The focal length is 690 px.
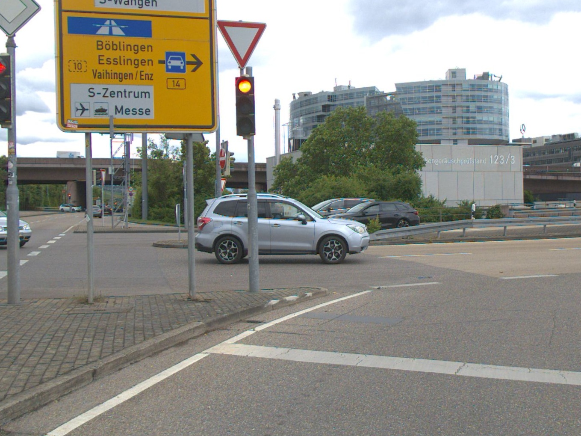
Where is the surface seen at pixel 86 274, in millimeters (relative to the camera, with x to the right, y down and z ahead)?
(-4510, 1178, 15602)

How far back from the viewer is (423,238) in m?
25.9

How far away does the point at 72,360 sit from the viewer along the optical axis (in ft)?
20.6

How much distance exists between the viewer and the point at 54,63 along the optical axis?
9.75 meters

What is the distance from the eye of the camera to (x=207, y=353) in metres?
6.86

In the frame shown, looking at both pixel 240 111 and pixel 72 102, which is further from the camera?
pixel 240 111

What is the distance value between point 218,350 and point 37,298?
5633 mm

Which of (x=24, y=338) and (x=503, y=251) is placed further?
(x=503, y=251)

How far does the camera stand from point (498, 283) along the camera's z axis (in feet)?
42.6

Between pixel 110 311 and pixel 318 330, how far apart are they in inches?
111

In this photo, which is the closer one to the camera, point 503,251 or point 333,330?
point 333,330

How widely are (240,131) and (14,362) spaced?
18.4ft

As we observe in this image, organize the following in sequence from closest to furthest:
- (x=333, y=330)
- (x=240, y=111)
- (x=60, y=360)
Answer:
(x=60, y=360), (x=333, y=330), (x=240, y=111)

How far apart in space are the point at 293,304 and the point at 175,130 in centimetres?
299

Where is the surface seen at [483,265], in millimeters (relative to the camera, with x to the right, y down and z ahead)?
(4677, 1095, 16554)

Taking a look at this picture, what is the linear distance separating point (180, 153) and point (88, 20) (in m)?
55.6

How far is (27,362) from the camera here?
20.2 ft

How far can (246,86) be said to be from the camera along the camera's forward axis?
1097 centimetres

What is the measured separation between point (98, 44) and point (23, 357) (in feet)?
16.6

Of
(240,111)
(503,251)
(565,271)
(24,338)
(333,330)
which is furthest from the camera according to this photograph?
(503,251)

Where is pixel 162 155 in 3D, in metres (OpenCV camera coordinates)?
(-11.82, -5.52, 64.50)

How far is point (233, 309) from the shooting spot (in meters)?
9.06

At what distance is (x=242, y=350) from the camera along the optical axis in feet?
23.3
